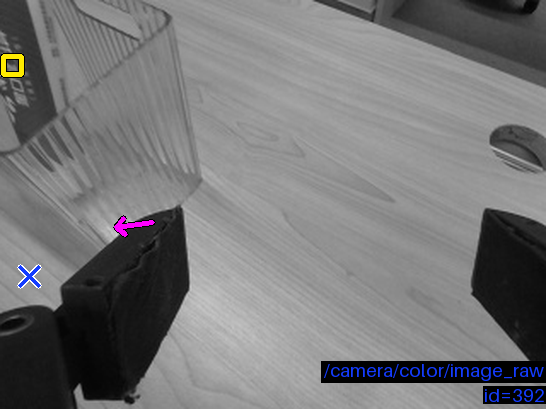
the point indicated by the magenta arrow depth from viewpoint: 0.207 m
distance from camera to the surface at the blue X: 0.226 m
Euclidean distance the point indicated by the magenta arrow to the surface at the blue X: 0.068 m
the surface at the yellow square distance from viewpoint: 0.199 m
